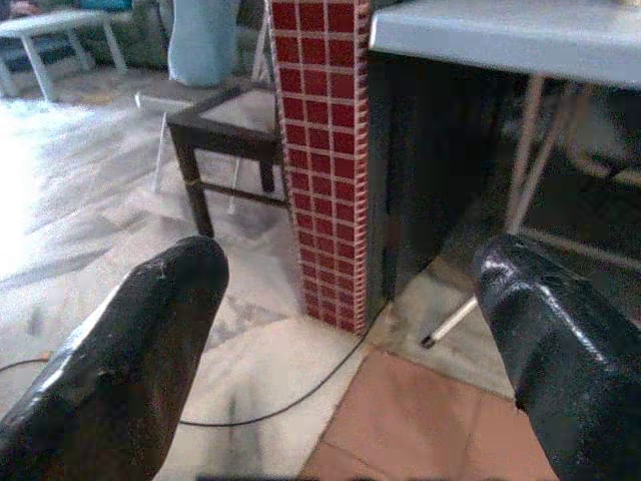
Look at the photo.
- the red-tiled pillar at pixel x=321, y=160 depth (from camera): 73.5 cm.
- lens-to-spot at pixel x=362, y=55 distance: 59.1 cm.
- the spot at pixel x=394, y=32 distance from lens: 54.9 cm.
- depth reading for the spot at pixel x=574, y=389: 6.5 cm.
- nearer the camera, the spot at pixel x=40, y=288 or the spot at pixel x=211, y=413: The spot at pixel x=211, y=413.
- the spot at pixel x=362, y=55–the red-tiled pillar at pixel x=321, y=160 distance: 20.0 cm.
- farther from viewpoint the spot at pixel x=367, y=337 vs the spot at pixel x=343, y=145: The spot at pixel x=367, y=337.
